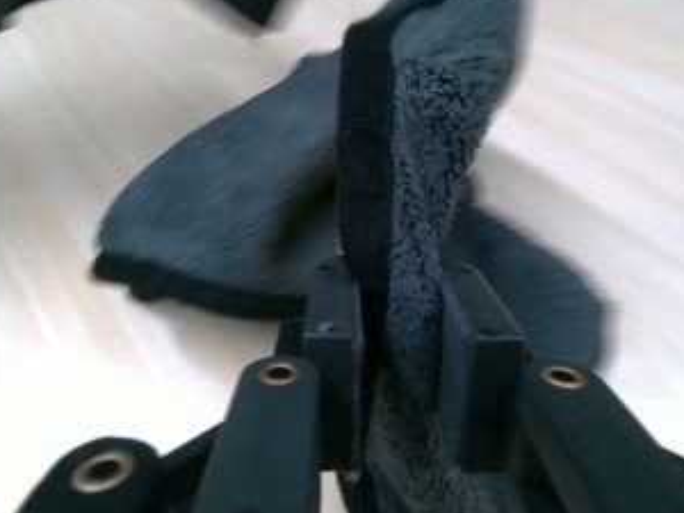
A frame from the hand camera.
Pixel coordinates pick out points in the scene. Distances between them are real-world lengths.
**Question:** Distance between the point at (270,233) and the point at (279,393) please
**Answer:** Estimated: 10.3 centimetres.

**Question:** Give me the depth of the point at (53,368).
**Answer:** 18.0 centimetres from the camera.

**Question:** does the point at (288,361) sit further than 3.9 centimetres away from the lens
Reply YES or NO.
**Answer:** YES

